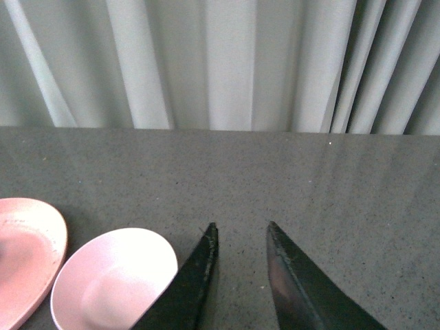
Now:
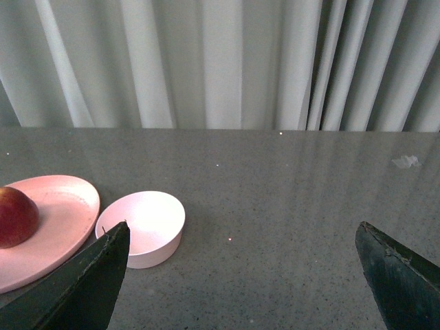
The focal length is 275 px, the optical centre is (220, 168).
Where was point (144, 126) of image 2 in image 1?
[135, 127]
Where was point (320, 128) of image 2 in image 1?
[347, 131]
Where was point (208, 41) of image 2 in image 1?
[212, 23]
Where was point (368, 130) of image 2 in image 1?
[406, 134]
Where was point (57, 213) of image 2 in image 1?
[13, 251]
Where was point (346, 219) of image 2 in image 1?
[395, 266]
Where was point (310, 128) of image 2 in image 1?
[335, 131]
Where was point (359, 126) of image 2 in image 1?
[396, 128]
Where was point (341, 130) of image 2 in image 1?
[373, 133]
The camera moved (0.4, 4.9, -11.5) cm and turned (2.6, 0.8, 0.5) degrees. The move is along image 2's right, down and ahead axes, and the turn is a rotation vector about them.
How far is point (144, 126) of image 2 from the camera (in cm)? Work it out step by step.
Same point in image 1: (135, 127)
Lens distortion: small
With the camera's turn undone = (135, 127) rotated by (-2.6, -0.8, -0.5) degrees = (131, 140)
Shift in y = 140 - 126 = 14 px
Pixels from centre = 140 - 168 = -28 px
Depth = (focal length × move down - pixels from centre × move ahead) / shift = (275 × 4.9 - (-28) × (-11.5)) / 14 = (1347.5 - 322) / 14 = 1025.5 / 14 = 73.2 cm
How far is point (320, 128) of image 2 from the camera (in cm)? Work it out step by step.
Same point in image 1: (347, 131)
Lens distortion: small
With the camera's turn undone = (347, 131) rotated by (-2.6, -0.8, -0.5) degrees = (341, 143)
Shift in x = 341 - 320 = 21 px
Pixels from centre = 341 - 220 = 121 px
Depth = (focal length × move right - pixels from centre × move ahead) / shift = (275 × 0.4 - 121 × (-11.5)) / 21 = (110 - (-1391.5)) / 21 = 1501.5 / 21 = 71.5 cm
